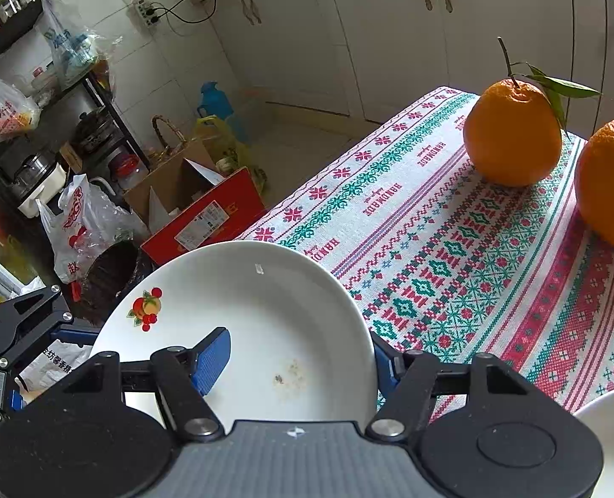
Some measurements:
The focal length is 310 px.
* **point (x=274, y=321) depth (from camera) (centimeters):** 16.3
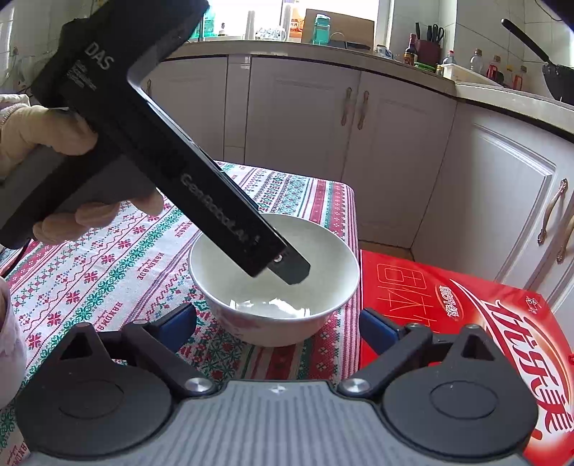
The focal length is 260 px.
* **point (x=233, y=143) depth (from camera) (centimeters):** 96.6
